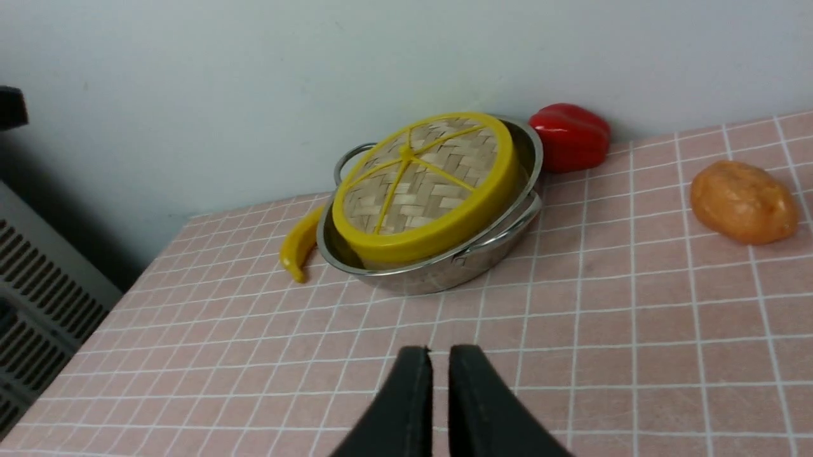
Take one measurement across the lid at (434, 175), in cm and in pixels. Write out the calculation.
Real size: about 21.4 cm
Edges: (339, 231), (509, 132)
Apparent size = sqrt((509 - 339)^2 + (231 - 132)^2) = 197 px
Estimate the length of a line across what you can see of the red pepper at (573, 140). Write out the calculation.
Real size: about 7.9 cm
Edges: (564, 103), (580, 169)
Apparent size = sqrt((580 - 564)^2 + (169 - 103)^2) = 68 px
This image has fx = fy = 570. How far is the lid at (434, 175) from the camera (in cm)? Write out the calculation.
Depth = focal length * real size / apparent size = 570 * 21.4 / 197 = 61.9 cm
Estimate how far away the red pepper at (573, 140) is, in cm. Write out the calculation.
Depth = focal length * real size / apparent size = 570 * 7.9 / 68 = 66.2 cm
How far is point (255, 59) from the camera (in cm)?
77.1
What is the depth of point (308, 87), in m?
0.778
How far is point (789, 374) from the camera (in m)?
0.407
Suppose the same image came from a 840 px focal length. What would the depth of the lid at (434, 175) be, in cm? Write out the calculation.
Depth = focal length * real size / apparent size = 840 * 21.4 / 197 = 91.2 cm
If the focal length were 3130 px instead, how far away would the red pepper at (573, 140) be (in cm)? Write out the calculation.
Depth = focal length * real size / apparent size = 3130 * 7.9 / 68 = 363.6 cm
